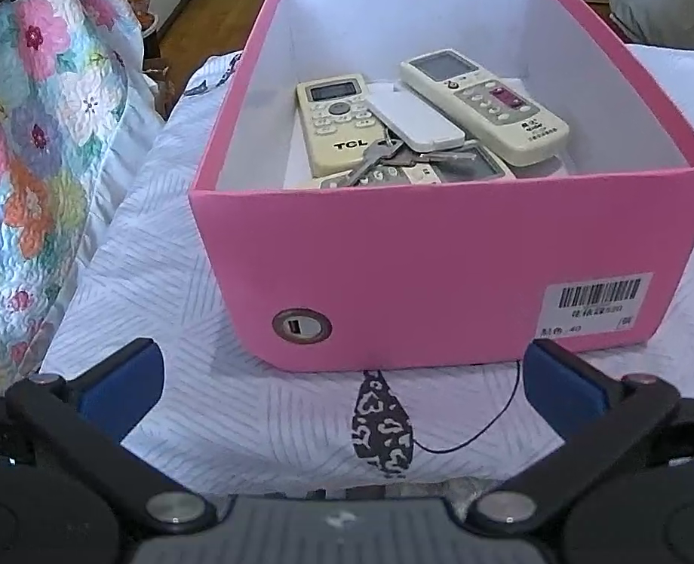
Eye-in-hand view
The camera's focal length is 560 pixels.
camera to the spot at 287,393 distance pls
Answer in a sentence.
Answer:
The spot at 287,393 appears at a camera distance of 26 centimeters.
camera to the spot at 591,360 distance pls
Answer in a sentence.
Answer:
The spot at 591,360 appears at a camera distance of 26 centimeters.
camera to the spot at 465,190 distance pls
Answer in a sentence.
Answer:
The spot at 465,190 appears at a camera distance of 18 centimeters.
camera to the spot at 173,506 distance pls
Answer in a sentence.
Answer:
The spot at 173,506 appears at a camera distance of 6 centimeters.
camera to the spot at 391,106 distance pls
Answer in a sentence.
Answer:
The spot at 391,106 appears at a camera distance of 38 centimeters.
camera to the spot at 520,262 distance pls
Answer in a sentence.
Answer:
The spot at 520,262 appears at a camera distance of 21 centimeters.
